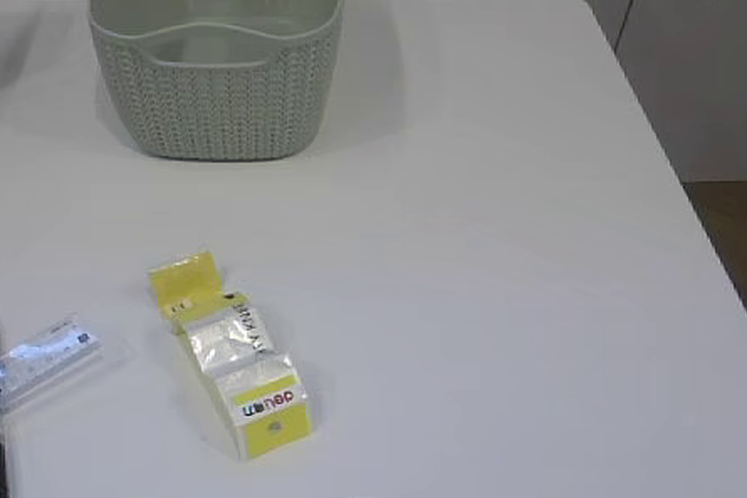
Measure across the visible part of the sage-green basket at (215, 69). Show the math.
Real span ≈ 13.7 cm
Edges: (103, 72), (331, 72)
Span in pixels = 331 − 103 = 228 px
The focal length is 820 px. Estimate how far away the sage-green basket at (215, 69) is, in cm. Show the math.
Distance = focal length × real span ÷ span in pixels = 820 × 13.7 ÷ 228 = 49.3 cm
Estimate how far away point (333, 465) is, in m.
0.392
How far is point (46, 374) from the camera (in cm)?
41.1
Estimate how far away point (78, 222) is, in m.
0.505
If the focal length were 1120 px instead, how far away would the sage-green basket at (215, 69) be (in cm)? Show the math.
Distance = focal length × real span ÷ span in pixels = 1120 × 13.7 ÷ 228 = 67.3 cm
